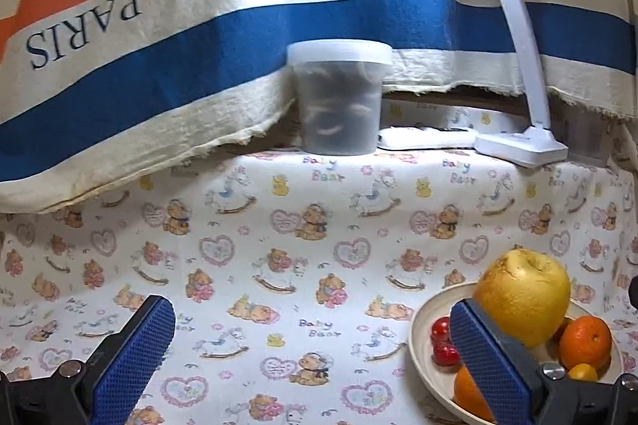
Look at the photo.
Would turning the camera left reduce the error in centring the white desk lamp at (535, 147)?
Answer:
no
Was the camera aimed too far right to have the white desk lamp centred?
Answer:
no
